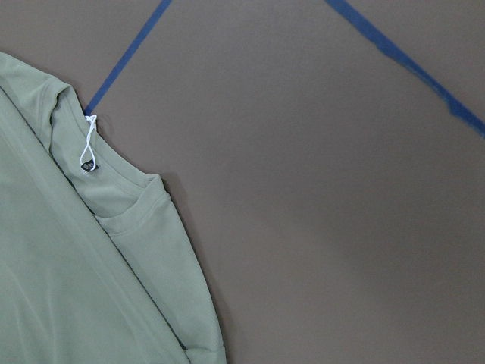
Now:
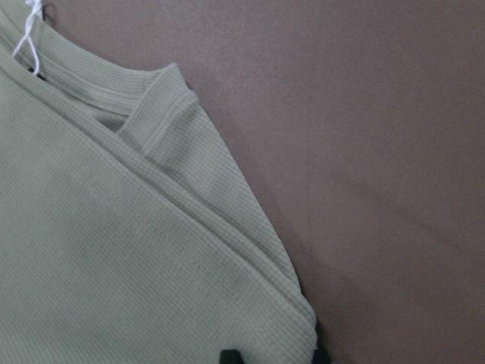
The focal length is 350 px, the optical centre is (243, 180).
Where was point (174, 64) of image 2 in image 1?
[159, 176]
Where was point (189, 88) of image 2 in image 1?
[166, 190]
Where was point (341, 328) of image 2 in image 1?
[222, 325]
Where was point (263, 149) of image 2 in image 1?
[198, 231]
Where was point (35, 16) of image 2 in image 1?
[92, 131]
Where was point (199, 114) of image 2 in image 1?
[169, 206]
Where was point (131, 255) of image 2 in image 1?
[136, 272]
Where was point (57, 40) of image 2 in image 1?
[104, 146]
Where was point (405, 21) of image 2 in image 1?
[274, 174]
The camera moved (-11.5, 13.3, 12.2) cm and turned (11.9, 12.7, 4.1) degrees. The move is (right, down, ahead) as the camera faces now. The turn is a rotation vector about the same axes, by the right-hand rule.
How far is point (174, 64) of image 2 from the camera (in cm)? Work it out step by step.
Match in image 1: (159, 176)
Lens distortion: small
Corrected for the turn = (159, 176) rotated by (-11.9, -12.7, -4.1) degrees = (70, 262)
Parallax in y = 262 - 64 = 198 px
Pixels from centre = 262 - 180 = 82 px
Depth = (focal length * move down - pixels from centre * move ahead) / parallax = (350 * 13.3 - 82 * 12.2) / 198 = (4655 - 1000.4) / 198 = 3654.6 / 198 = 18.5 cm
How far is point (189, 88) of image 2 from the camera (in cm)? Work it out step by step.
Match in image 1: (166, 190)
Lens distortion: small
Corrected for the turn = (166, 190) rotated by (-11.9, -12.7, -4.1) degrees = (79, 278)
Parallax in y = 278 - 88 = 190 px
Pixels from centre = 278 - 180 = 98 px
Depth = (focal length * move down - pixels from centre * move ahead) / parallax = (350 * 13.3 - 98 * 12.2) / 190 = (4655 - 1195.6) / 190 = 3459.4 / 190 = 18.2 cm
